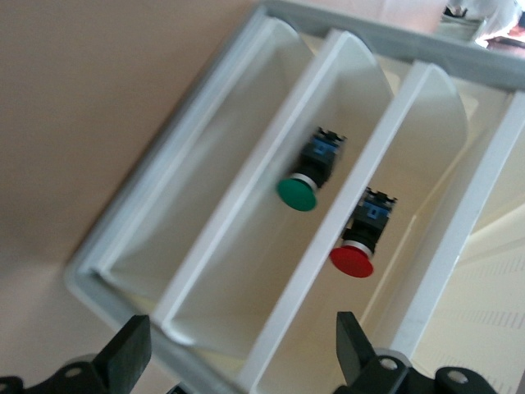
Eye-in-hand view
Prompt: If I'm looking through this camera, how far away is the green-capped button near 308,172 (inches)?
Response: 11 in

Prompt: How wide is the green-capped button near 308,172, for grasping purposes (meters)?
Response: 0.03 m

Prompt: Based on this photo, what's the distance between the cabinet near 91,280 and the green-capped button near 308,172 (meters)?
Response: 0.19 m

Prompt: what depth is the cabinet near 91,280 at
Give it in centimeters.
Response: 23 cm

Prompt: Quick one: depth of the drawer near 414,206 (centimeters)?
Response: 43 cm

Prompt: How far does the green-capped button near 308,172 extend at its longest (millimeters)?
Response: 79 mm

